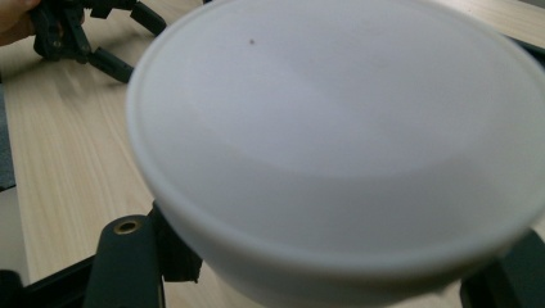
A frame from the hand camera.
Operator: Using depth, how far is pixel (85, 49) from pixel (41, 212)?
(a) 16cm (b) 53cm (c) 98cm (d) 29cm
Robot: (a)
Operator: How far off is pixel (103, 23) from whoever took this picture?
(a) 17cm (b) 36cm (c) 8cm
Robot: (b)
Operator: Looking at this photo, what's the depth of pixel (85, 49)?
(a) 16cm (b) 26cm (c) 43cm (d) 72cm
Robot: (b)
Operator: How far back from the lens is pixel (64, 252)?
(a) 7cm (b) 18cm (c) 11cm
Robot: (b)
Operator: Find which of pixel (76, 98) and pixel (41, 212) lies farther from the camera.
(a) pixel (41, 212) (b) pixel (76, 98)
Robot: (b)
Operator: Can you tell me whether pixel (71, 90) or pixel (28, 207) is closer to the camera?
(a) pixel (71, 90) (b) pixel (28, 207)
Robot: (b)
